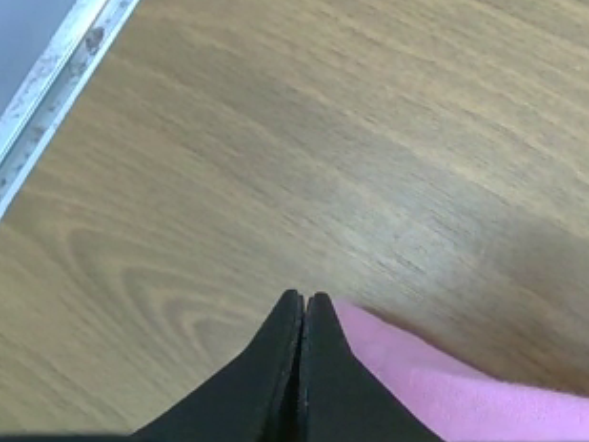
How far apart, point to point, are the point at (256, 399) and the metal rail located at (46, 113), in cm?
~20.0 cm

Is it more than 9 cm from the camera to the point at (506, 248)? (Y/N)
Y

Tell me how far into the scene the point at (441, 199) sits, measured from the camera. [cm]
~21.2 cm

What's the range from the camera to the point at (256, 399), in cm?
~9.1 cm

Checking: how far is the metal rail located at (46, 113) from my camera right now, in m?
~0.264 m

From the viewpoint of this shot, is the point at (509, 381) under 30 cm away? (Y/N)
Y

